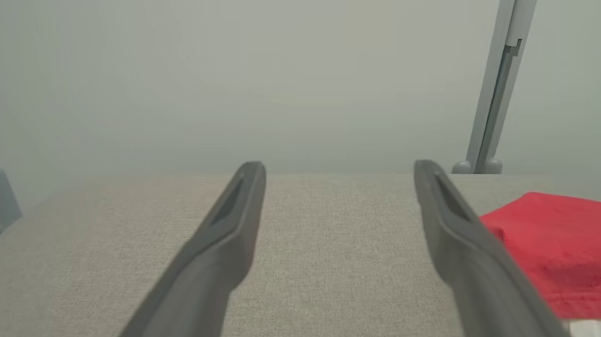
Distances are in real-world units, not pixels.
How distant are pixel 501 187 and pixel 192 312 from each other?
1.560ft

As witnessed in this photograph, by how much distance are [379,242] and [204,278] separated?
0.306m

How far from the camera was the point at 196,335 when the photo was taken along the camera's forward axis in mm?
66

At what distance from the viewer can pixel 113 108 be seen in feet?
2.399

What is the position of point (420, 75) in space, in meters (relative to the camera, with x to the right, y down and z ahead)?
(0.231, -0.180, 0.694)

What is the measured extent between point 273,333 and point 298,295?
0.122 feet

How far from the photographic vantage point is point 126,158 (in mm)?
782

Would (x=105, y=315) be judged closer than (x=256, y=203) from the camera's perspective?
No

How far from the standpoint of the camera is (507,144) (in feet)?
2.544

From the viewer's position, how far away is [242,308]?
0.300 m

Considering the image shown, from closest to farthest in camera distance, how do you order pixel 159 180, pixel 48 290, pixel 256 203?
pixel 256 203 → pixel 48 290 → pixel 159 180

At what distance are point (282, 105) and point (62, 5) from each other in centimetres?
39.7

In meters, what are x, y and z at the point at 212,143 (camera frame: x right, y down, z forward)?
(-0.171, -0.050, 0.767)

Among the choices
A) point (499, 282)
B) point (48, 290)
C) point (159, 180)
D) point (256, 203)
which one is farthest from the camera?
point (159, 180)

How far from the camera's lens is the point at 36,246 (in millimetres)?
391

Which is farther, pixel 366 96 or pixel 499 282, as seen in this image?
pixel 366 96

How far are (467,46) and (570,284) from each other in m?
0.546

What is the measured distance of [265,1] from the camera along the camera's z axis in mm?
637

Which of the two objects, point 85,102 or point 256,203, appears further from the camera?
point 85,102

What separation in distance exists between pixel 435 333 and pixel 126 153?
2.257 feet

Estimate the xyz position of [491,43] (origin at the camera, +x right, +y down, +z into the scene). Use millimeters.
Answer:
(363, -238, 662)

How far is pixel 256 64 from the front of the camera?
0.689 m

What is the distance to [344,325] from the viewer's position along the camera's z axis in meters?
0.280
